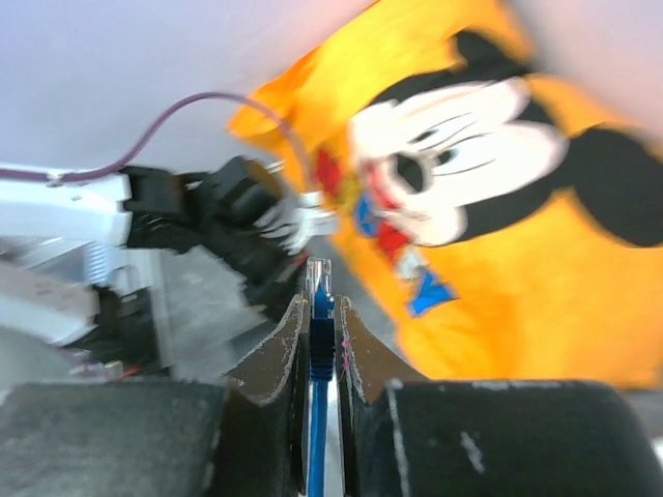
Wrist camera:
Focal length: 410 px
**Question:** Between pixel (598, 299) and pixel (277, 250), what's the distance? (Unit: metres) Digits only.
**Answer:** 0.346

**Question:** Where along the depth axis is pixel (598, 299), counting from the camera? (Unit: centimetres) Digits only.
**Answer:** 39.1

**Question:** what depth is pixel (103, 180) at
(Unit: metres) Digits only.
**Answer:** 0.380

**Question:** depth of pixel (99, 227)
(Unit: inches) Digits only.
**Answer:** 14.8

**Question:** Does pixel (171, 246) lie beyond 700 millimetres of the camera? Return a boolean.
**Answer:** False

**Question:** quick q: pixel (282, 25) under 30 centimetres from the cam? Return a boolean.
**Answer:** False

